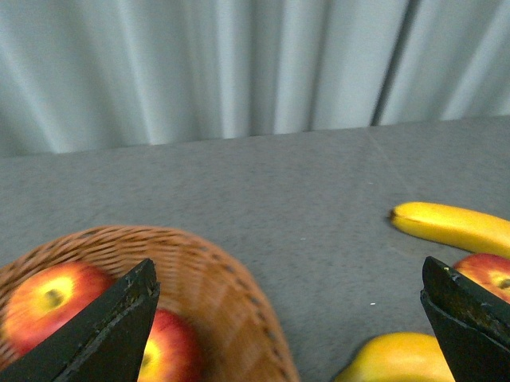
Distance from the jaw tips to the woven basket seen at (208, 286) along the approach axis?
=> 10.7 cm
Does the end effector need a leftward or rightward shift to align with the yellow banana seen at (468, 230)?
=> right
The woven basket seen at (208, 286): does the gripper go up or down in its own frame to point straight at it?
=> down
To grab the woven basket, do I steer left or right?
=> left
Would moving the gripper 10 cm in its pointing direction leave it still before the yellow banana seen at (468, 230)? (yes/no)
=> yes
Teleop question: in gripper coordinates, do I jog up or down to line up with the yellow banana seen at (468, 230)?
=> down
